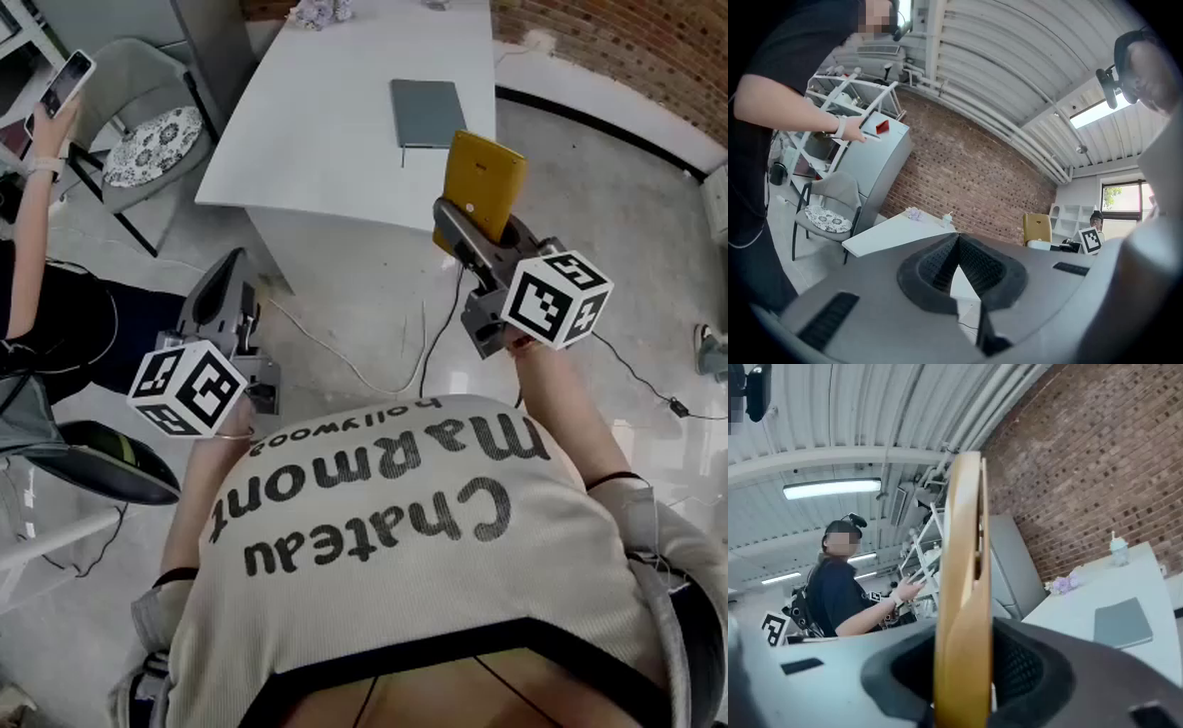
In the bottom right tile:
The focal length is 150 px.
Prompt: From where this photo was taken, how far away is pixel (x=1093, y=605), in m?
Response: 0.469

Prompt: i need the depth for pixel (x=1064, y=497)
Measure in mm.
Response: 1188

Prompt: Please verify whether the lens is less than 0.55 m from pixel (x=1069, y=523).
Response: No

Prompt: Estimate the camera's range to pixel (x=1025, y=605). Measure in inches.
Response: 49.6

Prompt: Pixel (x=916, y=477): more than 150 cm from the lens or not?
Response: Yes

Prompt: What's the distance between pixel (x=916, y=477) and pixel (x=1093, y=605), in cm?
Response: 278.3

